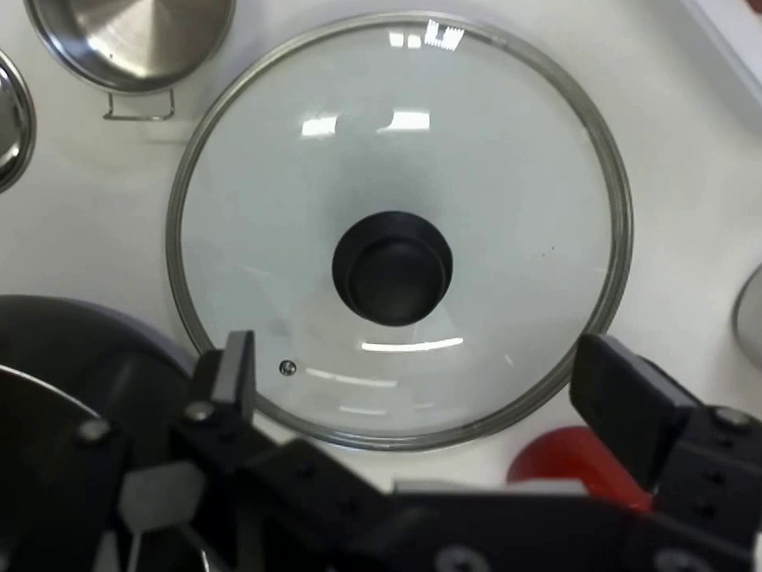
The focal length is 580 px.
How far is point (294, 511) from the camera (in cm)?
8.4
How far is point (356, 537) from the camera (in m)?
0.078
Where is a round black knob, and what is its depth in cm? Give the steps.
Pixel: (391, 255)
Edge pixels: (356, 312), (428, 222)
Size in the image = sqrt((428 - 356)^2 + (312 - 222)^2) = 115 px
Physical size: about 5.8 cm
Depth = focal length * physical size / size in the image = 580 * 5.8 / 115 = 29.3 cm
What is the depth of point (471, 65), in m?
0.303
